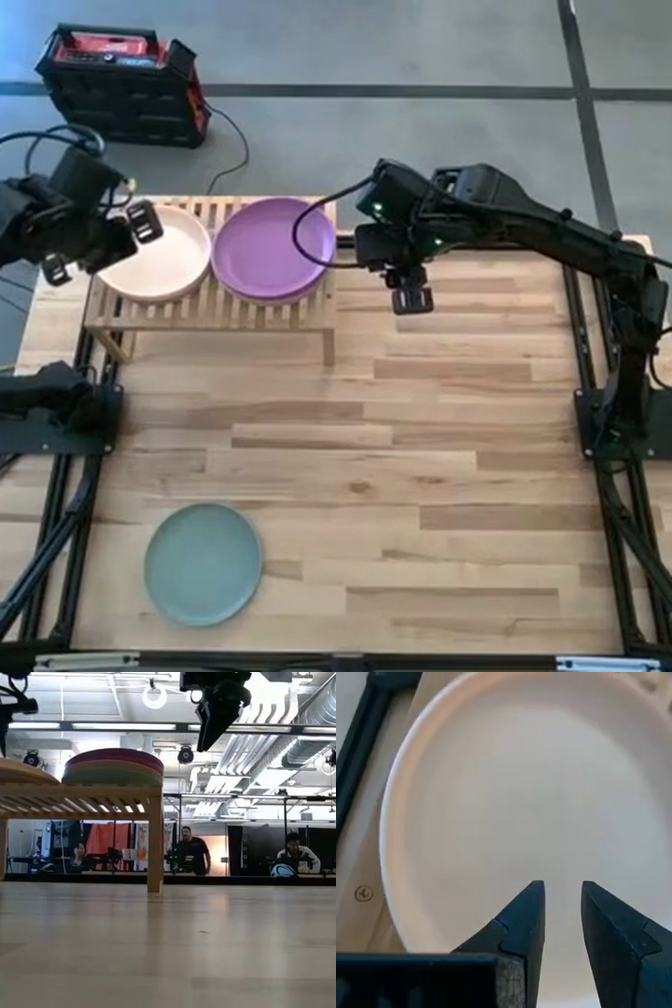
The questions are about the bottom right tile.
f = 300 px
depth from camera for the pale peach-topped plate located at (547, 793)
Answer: 17.2 centimeters
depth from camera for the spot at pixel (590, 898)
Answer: 8.8 centimeters
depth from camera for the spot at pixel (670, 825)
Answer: 18.3 centimeters
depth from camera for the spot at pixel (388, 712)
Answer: 32.8 centimeters
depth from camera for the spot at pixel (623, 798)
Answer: 18.1 centimeters
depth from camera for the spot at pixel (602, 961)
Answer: 7.8 centimeters
